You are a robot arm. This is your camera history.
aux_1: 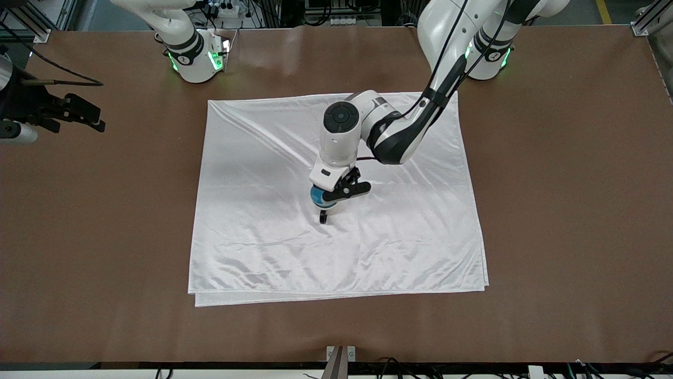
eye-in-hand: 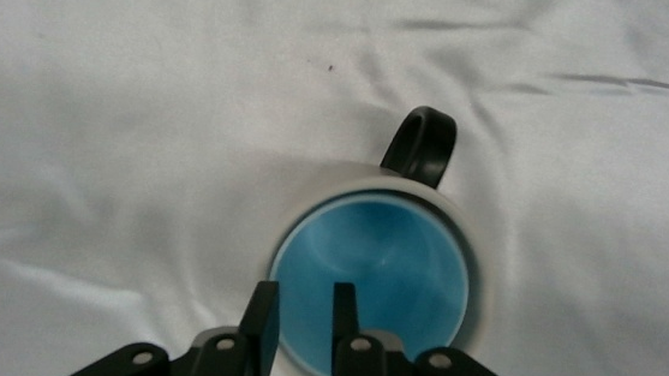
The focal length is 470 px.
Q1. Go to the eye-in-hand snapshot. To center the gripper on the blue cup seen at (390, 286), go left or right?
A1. Right.

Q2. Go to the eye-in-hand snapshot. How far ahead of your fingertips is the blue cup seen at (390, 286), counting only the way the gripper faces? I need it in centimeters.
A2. Approximately 5.5 centimetres.

